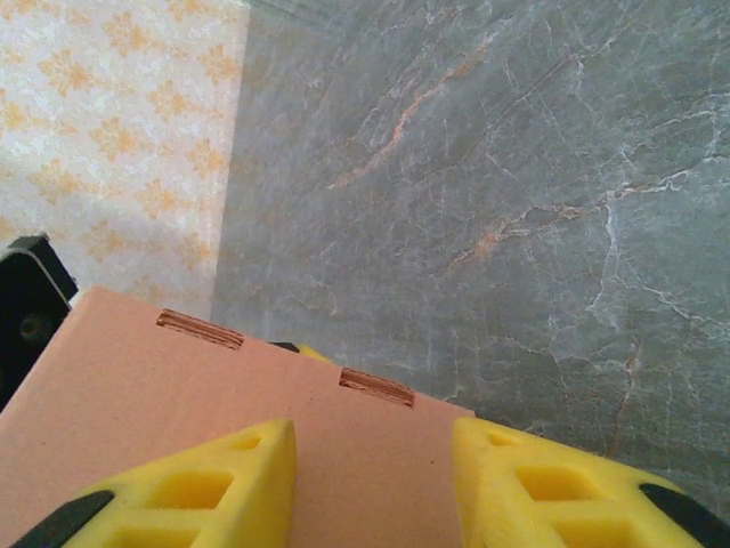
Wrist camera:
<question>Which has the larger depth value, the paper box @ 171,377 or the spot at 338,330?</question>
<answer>the spot at 338,330</answer>
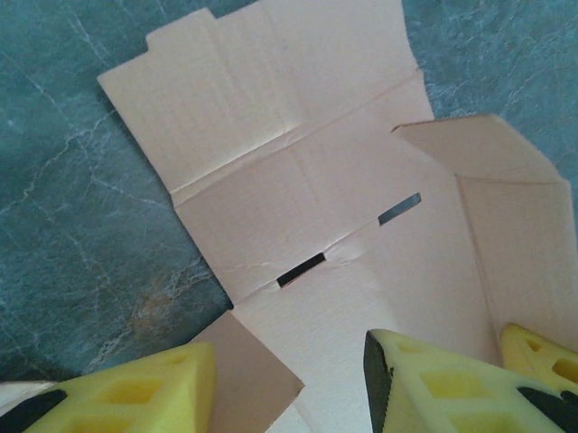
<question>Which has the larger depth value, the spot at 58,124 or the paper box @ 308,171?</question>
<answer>the paper box @ 308,171</answer>
